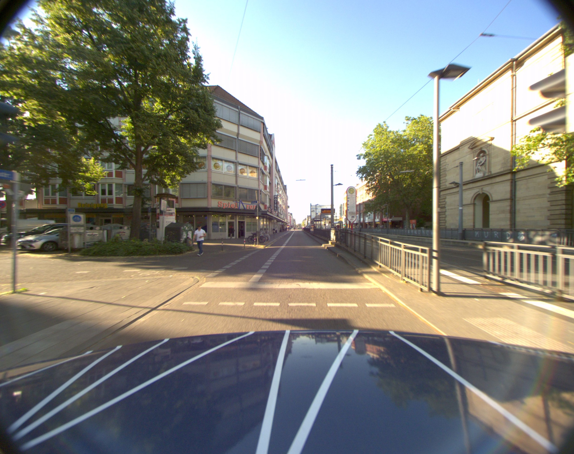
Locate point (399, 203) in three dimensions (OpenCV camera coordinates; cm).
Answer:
(2350, -538, 4254)

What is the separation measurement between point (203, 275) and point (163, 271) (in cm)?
196

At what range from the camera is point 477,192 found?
2118cm

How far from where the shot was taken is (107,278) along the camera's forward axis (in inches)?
254

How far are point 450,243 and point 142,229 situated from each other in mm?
23625

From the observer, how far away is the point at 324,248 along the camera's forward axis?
14252mm

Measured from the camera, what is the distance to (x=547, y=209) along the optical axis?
15.5 meters

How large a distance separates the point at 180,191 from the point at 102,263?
1514cm

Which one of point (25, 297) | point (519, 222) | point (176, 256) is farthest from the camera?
point (519, 222)

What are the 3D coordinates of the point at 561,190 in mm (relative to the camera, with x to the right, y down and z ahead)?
(19791, -2834, 14593)

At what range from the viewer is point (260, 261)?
9573 mm

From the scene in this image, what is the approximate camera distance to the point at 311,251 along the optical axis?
12842 mm

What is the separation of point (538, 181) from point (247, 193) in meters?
27.1

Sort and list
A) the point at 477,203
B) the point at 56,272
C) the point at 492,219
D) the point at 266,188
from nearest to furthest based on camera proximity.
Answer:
1. the point at 56,272
2. the point at 492,219
3. the point at 477,203
4. the point at 266,188

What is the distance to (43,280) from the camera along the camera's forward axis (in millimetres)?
6220

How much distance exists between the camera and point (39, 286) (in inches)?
224

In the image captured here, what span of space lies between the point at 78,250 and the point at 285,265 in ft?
38.6

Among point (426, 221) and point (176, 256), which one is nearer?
point (176, 256)

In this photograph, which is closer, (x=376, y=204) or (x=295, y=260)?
(x=295, y=260)

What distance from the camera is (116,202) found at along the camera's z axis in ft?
75.4

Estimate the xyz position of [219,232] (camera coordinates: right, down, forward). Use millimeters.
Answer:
(-8040, 377, 23608)

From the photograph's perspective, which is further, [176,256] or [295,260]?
[176,256]

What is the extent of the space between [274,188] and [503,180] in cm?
3017
